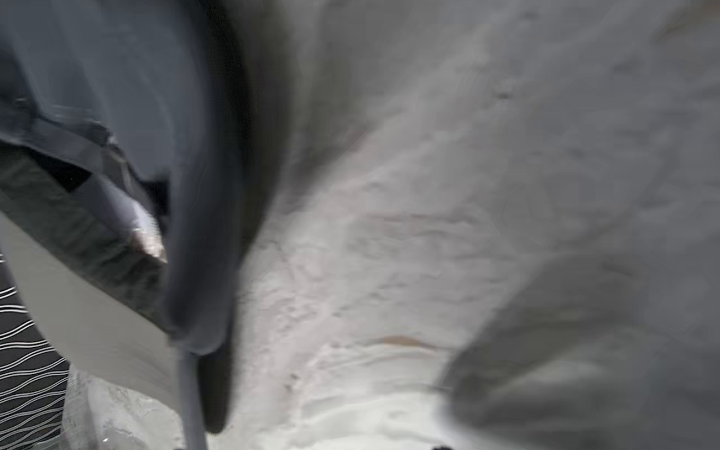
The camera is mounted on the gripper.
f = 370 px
### The spot at (339, 283) closer than 30 centimetres to the lens? (Y/N)
Y

### Can you estimate how far the spot at (116, 309) is from the spot at (311, 365)? No need to be exact. Write numbers in words.
thirteen centimetres

### Is the gap between the camera and the spot at (661, 302) smaller than 3 centimetres? (Y/N)
N

### Is the spot at (119, 255) at a shallower depth than the spot at (311, 365)? (Y/N)
N

